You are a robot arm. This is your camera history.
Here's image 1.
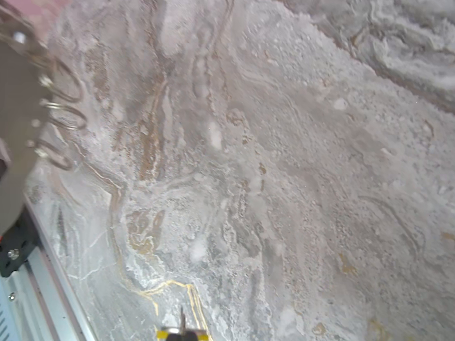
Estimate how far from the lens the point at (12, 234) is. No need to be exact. 13 in
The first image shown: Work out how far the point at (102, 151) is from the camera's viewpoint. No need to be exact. 13 in
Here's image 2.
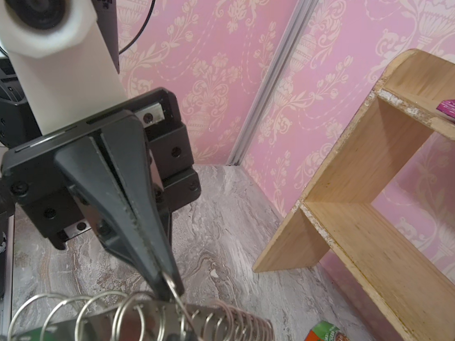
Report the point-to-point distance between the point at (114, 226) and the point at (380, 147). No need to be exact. 21 in
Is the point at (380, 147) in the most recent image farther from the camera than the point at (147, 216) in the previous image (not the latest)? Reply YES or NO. YES
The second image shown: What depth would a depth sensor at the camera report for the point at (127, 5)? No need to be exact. 25 in
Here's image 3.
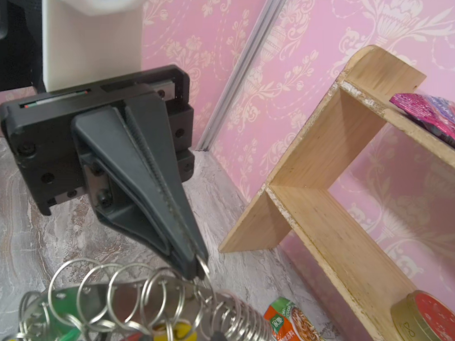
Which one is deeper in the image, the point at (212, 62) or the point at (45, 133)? the point at (212, 62)
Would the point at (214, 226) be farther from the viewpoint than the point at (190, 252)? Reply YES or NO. YES
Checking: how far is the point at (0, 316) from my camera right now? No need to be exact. 13 in
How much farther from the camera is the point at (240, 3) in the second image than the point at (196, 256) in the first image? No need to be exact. 20 in
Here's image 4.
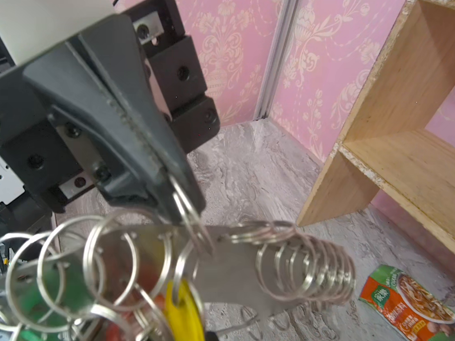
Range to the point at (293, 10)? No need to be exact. 34 in
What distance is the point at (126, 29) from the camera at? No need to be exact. 4 in
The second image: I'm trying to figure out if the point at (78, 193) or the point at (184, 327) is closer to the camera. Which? the point at (184, 327)
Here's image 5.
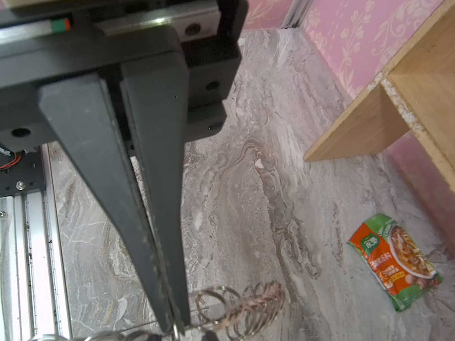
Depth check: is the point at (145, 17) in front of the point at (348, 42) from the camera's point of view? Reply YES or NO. YES
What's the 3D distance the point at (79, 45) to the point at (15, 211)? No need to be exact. 17 in
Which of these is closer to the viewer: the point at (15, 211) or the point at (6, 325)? the point at (6, 325)
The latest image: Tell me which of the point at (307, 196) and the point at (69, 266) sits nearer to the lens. the point at (69, 266)
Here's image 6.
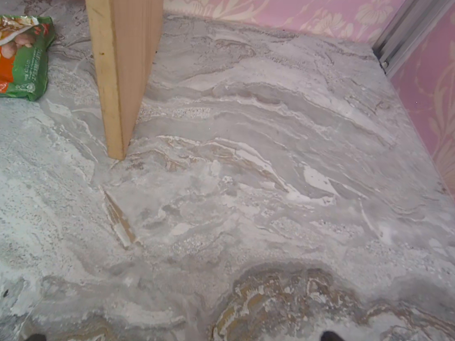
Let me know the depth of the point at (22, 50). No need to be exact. 10 in
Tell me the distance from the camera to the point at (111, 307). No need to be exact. 7 in
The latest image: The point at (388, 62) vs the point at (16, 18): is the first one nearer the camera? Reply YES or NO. NO
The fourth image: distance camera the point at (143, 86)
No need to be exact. 3 in
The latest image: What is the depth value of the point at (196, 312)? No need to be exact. 7 in
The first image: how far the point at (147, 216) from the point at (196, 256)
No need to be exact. 3 in
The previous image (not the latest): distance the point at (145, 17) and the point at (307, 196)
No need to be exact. 21 in
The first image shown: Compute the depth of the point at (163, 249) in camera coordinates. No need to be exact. 10 in
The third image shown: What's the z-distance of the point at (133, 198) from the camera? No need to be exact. 4 in
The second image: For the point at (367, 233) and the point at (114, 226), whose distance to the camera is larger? the point at (367, 233)
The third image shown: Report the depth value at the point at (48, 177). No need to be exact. 5 in
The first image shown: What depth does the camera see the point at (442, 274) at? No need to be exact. 8 in
